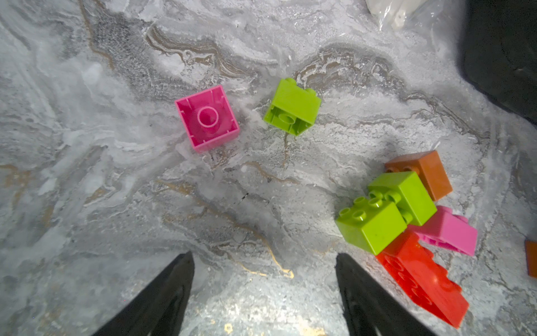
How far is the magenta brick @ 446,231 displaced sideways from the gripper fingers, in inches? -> right: 5 in
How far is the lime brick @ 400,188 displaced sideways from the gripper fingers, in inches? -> right: 4 in
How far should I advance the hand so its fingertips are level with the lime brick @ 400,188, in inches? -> 2 in
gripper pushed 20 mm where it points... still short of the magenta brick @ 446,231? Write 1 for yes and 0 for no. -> 1
